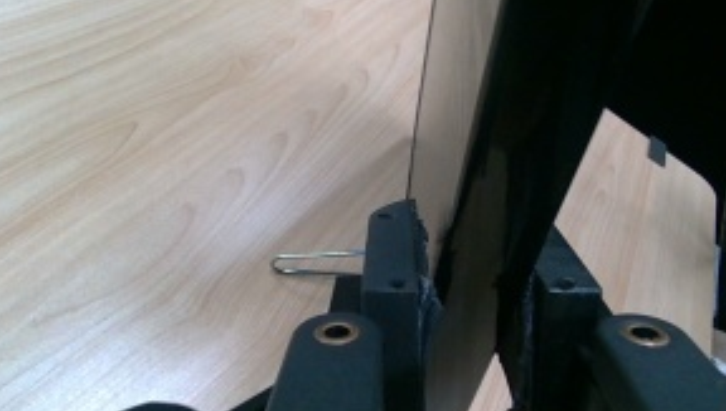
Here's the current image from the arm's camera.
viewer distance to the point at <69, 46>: 35.6 centimeters.
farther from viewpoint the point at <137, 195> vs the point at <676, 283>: The point at <676, 283>.
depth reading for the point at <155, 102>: 35.3 centimeters.
